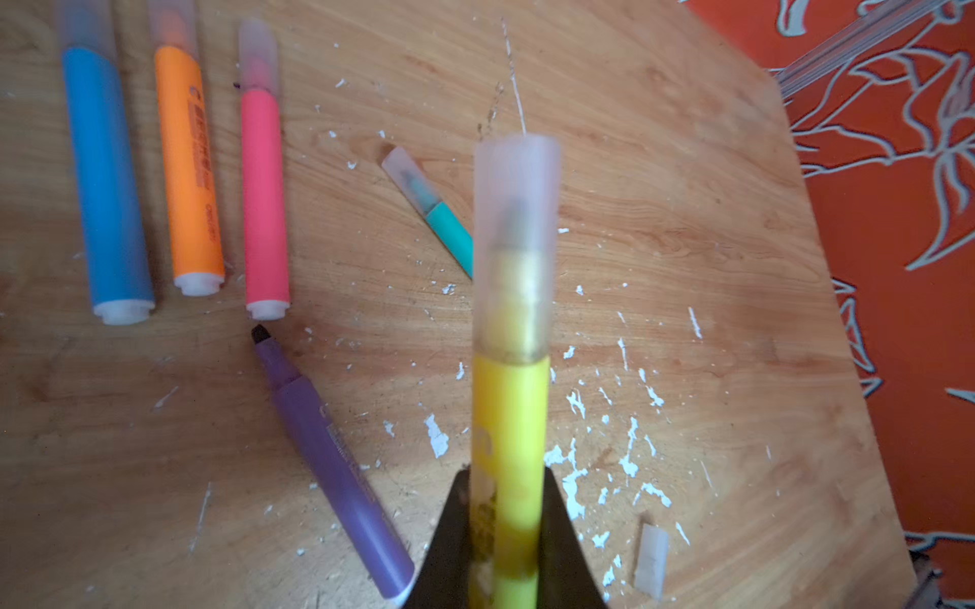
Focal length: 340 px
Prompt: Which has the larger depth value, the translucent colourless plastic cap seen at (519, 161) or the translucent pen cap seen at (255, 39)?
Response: The translucent pen cap

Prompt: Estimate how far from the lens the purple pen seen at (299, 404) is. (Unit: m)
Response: ~0.14 m

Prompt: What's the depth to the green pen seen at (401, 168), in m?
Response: ~0.19 m

